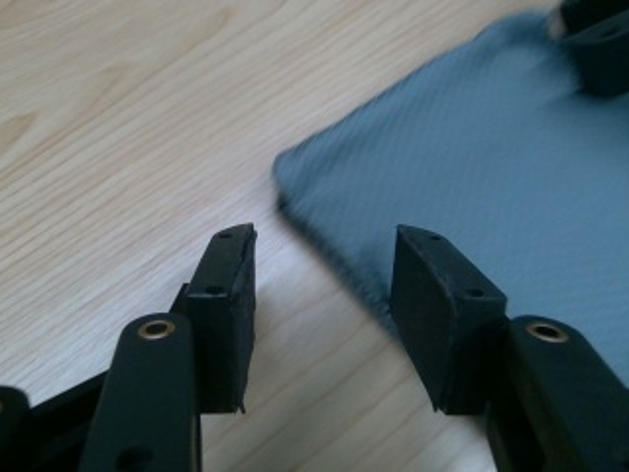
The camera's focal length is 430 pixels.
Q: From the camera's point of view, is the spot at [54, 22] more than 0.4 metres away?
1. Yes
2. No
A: 2
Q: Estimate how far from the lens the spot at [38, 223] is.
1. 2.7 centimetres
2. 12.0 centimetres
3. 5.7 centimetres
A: 2
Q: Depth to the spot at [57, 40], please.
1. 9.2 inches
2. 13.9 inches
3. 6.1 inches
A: 3
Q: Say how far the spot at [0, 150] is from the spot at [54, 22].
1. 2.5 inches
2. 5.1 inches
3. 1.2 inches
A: 1
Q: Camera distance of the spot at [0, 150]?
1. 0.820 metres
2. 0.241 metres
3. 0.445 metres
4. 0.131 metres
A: 4
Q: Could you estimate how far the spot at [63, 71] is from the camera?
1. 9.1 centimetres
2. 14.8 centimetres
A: 2
